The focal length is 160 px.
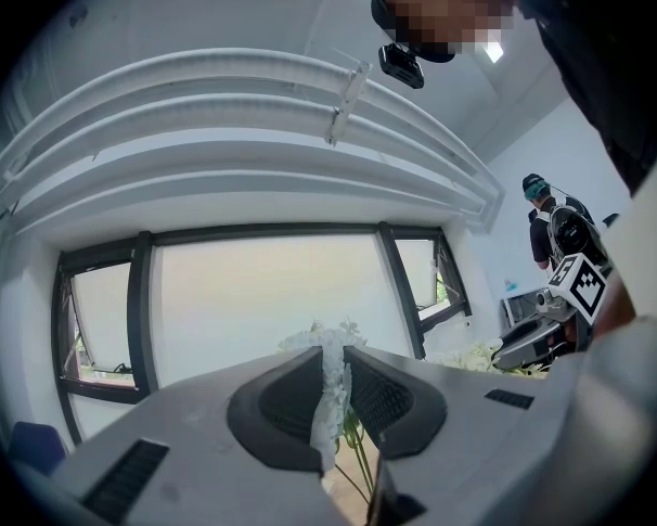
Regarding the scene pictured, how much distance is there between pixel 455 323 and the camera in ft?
2.255

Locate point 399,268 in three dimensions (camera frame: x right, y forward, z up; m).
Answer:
(0.543, 1.195, -0.040)

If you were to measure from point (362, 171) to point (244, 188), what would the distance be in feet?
2.449

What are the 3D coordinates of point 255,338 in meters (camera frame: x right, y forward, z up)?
(-0.393, 0.785, -0.407)

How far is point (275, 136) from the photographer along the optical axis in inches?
26.58

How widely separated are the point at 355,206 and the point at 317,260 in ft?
1.401

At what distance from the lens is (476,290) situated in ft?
4.235

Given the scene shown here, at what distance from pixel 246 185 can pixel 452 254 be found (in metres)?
1.950

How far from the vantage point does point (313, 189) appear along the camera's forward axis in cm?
82.1

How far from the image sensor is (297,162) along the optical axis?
82.5cm

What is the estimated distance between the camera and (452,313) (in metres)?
1.312

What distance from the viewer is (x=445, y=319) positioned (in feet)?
4.084

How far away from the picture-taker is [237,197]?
2.269ft

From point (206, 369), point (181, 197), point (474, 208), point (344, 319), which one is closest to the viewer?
point (181, 197)

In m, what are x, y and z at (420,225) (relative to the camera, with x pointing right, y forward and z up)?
(0.917, 1.502, 0.384)

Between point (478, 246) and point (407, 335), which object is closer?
point (407, 335)

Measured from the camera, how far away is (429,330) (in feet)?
3.687

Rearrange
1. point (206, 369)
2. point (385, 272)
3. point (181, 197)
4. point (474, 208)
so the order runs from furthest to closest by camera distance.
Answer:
point (474, 208)
point (385, 272)
point (206, 369)
point (181, 197)

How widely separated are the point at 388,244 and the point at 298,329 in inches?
35.64

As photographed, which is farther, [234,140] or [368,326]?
[368,326]

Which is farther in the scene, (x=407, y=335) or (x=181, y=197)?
(x=407, y=335)

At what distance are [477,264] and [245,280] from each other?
6.484 feet

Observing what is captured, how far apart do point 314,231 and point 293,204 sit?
0.279 m
